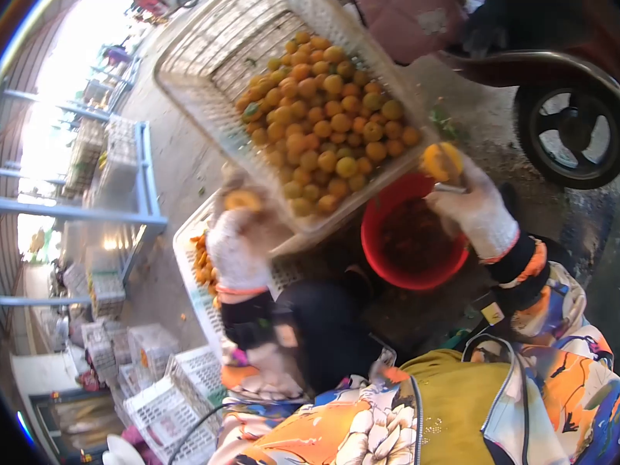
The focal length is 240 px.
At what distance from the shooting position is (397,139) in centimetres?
45.6

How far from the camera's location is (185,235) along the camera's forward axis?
79.7 centimetres

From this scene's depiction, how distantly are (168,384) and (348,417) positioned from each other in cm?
76.7

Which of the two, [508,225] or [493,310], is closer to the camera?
[508,225]

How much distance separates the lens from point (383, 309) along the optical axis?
0.726m

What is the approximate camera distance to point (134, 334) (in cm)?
112.6

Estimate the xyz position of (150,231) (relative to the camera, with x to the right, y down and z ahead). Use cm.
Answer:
(-106.0, -0.4, 131.0)

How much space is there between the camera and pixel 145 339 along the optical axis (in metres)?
1.124

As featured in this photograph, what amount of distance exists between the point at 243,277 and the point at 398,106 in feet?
1.439

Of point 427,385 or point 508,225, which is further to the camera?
point 427,385

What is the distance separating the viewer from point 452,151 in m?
0.197

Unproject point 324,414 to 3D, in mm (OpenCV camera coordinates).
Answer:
(12, 202, 208)

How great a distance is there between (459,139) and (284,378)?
82.5 cm

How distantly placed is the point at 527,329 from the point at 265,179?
1.739 ft

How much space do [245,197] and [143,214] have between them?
1392 millimetres

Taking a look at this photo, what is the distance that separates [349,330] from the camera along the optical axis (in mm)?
443

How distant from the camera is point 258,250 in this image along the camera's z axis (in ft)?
0.964

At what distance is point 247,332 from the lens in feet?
0.871

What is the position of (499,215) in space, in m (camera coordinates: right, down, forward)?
(0.193, -0.017, 0.186)

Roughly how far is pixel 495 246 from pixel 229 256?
0.288 m
